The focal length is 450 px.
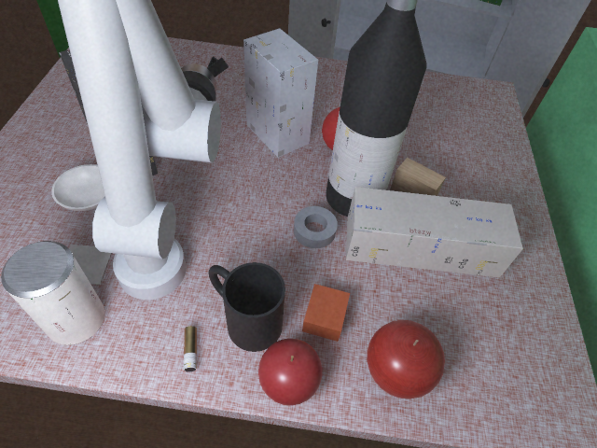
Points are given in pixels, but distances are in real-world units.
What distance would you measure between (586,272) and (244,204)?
1.786 feet

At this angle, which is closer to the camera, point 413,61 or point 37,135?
point 413,61

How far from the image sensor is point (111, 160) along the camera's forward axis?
0.422 metres

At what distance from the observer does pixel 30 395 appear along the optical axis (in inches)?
49.88

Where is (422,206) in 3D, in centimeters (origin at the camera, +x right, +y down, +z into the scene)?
(16.2, -2.3, 58.7)

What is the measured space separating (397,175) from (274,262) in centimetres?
22.6

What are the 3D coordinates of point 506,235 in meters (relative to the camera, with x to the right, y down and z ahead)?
(0.263, 0.015, 0.567)

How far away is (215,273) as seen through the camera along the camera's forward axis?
506mm

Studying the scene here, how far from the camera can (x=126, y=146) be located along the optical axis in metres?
0.417

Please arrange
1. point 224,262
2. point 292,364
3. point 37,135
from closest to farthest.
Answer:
point 292,364
point 224,262
point 37,135

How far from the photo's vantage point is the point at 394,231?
0.559 meters

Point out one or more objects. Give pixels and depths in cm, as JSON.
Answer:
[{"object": "block", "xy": [416, 179], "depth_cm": 64.8}, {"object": "mug", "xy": [252, 299], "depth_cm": 55.8}, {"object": "bottle", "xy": [376, 104], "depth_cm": 50.1}]

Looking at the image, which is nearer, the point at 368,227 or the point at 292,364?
the point at 292,364

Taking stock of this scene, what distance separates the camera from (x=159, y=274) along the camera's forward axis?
54.3 cm

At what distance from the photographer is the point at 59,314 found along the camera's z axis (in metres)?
0.460

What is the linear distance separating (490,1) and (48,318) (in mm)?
1815

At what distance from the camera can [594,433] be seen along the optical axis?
1.626 feet

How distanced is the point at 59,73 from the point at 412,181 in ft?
2.185
